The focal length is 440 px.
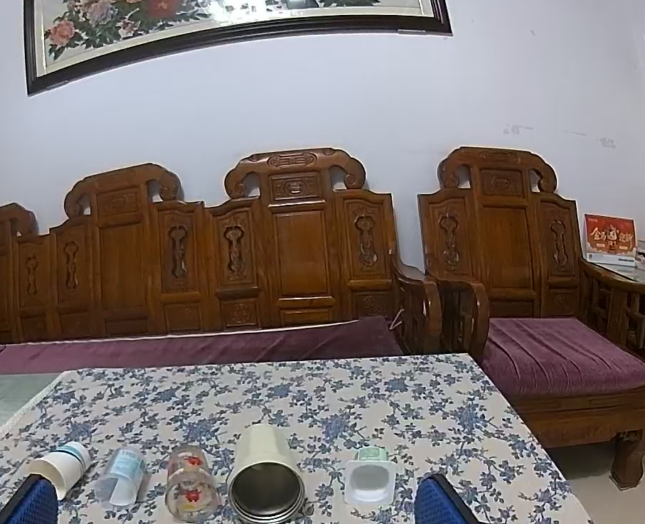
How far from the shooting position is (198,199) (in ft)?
5.511

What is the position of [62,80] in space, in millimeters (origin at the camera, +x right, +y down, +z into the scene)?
(-1074, -878, 1589)

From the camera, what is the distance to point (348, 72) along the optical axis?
1627 mm

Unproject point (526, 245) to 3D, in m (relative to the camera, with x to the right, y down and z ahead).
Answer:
(0.821, -0.101, 1.631)

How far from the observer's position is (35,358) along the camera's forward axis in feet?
4.457

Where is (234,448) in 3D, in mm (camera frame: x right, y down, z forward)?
(-133, 288, 623)

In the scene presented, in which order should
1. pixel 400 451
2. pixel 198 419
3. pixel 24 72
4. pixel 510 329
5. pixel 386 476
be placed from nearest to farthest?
pixel 386 476
pixel 400 451
pixel 198 419
pixel 510 329
pixel 24 72

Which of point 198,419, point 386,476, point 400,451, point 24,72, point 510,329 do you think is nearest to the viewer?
point 386,476

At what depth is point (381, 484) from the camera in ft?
1.612

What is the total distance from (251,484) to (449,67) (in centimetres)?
169.2

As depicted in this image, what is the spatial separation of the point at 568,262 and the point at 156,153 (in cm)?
171.5

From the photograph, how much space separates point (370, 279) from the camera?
5.315 feet

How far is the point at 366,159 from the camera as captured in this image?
167.0cm

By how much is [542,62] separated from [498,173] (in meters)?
0.613

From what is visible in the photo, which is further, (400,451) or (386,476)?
(400,451)

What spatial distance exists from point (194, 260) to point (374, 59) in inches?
42.53

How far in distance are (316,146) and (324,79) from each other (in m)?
0.280

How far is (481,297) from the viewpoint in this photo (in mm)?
1055

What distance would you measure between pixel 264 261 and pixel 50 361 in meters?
0.876

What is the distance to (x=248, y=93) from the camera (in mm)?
1635

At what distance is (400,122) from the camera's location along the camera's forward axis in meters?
1.654

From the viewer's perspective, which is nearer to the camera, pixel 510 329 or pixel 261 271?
pixel 510 329

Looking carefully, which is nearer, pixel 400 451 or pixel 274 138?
pixel 400 451
